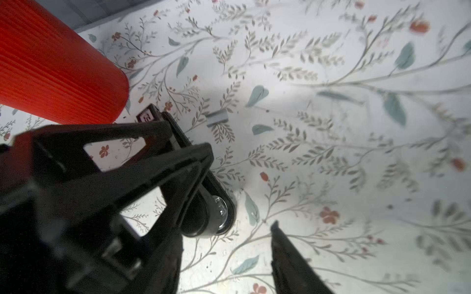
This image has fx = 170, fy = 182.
> Relative to the gripper, where exactly is the red cup: left/right, above/below, ahead/behind?
16.7cm to the left, 6.4cm up and 11.7cm forward
